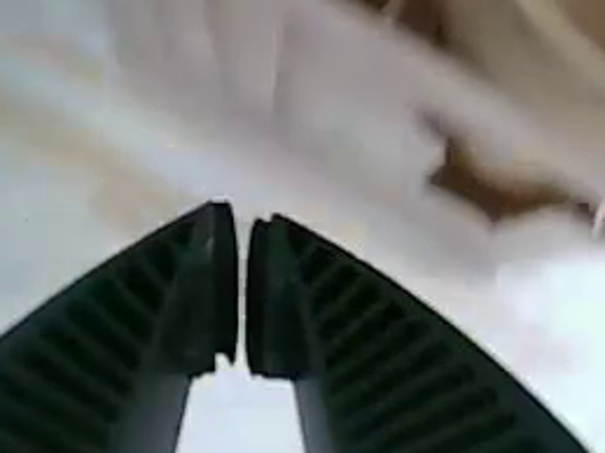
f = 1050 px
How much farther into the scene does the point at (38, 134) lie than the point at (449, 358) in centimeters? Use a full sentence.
Seen from the camera, the point at (38, 134) lies further off than the point at (449, 358) by about 20.2 cm.

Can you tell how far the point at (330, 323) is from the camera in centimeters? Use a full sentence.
In camera coordinates, the point at (330, 323) has a depth of 11.5 cm.

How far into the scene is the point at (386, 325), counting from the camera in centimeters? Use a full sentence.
The estimated depth of the point at (386, 325) from the camera is 11.4 cm.

